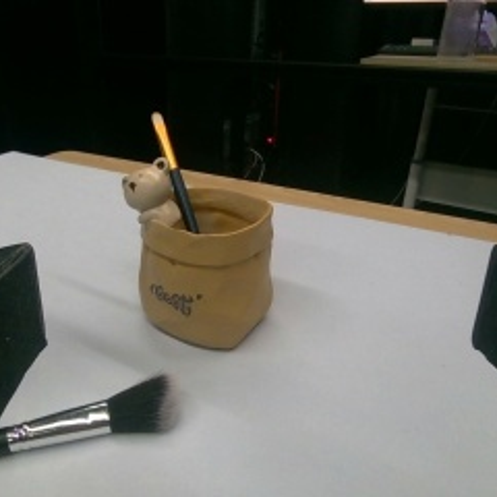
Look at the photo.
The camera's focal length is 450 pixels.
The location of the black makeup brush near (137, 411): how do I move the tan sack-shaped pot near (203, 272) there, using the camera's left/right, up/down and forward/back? left 3.0 cm, down 6.4 cm, back 3.0 cm
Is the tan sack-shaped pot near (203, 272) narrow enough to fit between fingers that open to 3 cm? no
